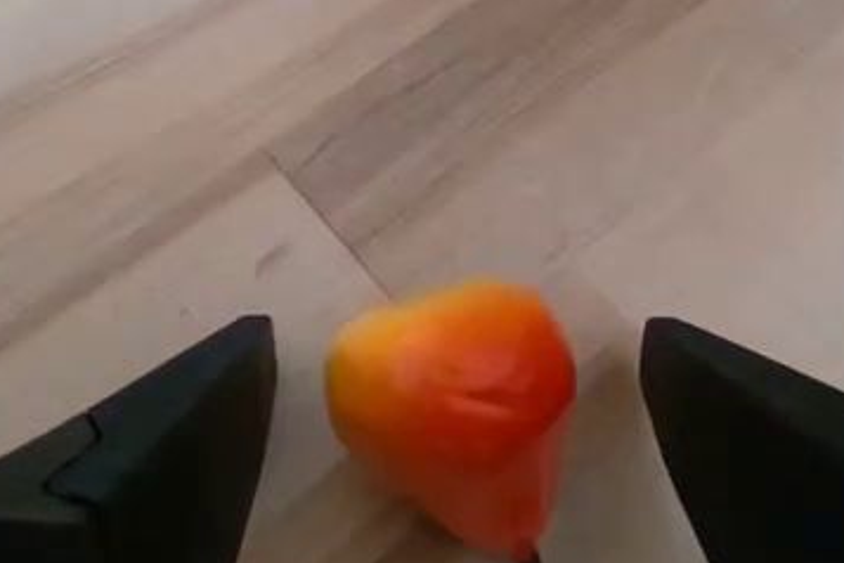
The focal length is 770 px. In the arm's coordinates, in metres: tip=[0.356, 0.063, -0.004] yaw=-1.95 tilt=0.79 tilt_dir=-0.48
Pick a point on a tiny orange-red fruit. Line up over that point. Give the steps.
Tiny orange-red fruit: pixel (455, 410)
Going straight down, the gripper lands at: (465, 359)
Gap right in the picture: about -0.005 m
Gap up in the picture: about -0.012 m
Picture right, in the arm's axes = (cos(yaw), sin(yaw)) = (cos(-1.95), sin(-1.95)) = (-0.370, -0.929)
Picture up, in the arm's axes = (-sin(yaw), cos(yaw)) = (0.929, -0.370)
Move = gap right * picture right + gap up * picture up = -0.005 * (-0.370, -0.929) + (-0.012) * (0.929, -0.370) = (-0.009, 0.009) m
New position = tip + move = (0.356, 0.063) + (-0.009, 0.009) = (0.347, 0.072) m
Distance to move = sqrt((-0.009)^2 + 0.009^2) = 0.013 m
Lined up before moving (within 0.02 m)? 0.013 < 0.02, so yes
